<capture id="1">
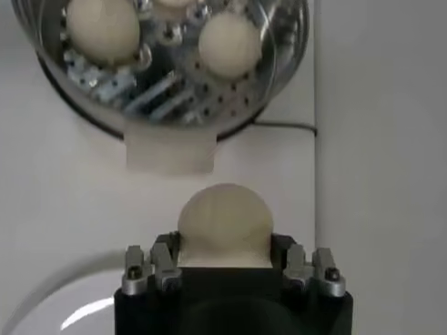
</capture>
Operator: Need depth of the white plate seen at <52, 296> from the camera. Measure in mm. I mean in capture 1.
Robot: 355
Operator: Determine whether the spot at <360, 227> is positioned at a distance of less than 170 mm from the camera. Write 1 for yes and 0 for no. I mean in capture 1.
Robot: 0
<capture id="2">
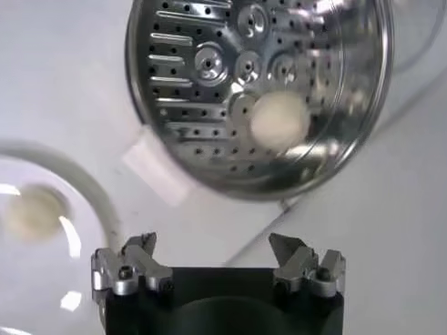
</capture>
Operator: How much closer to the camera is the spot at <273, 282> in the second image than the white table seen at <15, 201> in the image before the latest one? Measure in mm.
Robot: 228
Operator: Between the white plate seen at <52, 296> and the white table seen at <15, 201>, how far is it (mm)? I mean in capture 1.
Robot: 134
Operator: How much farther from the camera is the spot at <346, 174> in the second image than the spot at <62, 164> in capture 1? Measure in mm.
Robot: 231
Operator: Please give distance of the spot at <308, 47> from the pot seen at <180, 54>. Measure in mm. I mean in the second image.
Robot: 172
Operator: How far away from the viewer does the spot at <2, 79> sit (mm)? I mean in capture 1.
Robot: 412
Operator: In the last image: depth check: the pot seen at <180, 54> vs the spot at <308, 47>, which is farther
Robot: spot at <308, 47>
